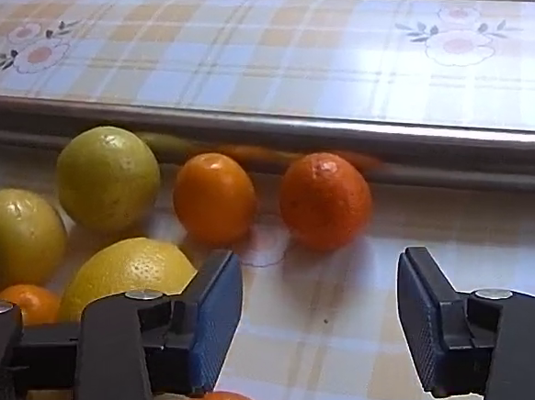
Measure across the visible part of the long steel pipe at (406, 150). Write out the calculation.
Physical span ~ 2.6 cm
Endpoints: (404, 183), (408, 124)
Span in pixels = sqrt((408 - 404)**2 + (183 - 124)**2) = 59 px
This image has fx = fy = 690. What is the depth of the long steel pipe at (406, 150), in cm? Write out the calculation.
Depth = focal length * physical span / span in pixels = 690 * 2.6 / 59 = 30.4 cm
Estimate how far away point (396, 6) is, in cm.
43.7
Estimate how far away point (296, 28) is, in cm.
42.7
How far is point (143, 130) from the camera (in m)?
0.327
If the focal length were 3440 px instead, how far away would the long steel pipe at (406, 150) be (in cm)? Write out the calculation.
Depth = focal length * physical span / span in pixels = 3440 * 2.6 / 59 = 151.6 cm
